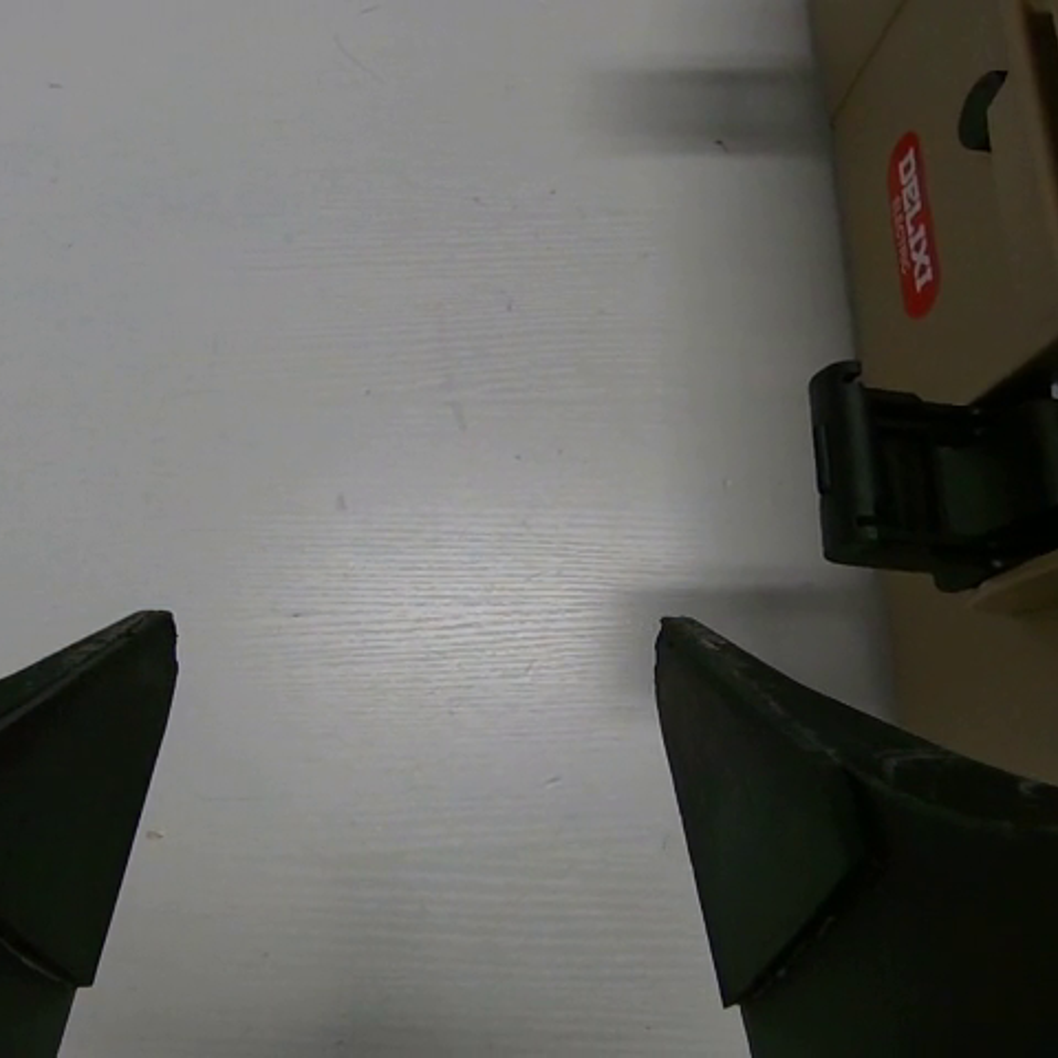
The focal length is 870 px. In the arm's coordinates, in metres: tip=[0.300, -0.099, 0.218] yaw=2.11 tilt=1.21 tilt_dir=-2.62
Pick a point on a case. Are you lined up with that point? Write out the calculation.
Case: pixel (955, 221)
Where the gripper would land, going straight down: (413, 743)
Offset right in the image ≈ 0.184 m
Offset up in the image ≈ 0.165 m
Image right, in the arm's axes = (cos(yaw), sin(yaw)) = (cos(2.11), sin(2.11)) = (-0.513, 0.858)
Image up, in the arm's axes = (-sin(yaw), cos(yaw)) = (-0.858, -0.513)
Move = offset right × image right + offset up × image up = 0.184 × (-0.513, 0.858) + 0.165 × (-0.858, -0.513) = (-0.236, 0.073) m
Target = tip + move = (0.300, -0.099) + (-0.236, 0.073) = (0.064, -0.026) m
Distance to move = √((-0.236)² + 0.073²) = 0.247 m
Lined up (within 0.02 m)? 0.247 ≥ 0.02, so no
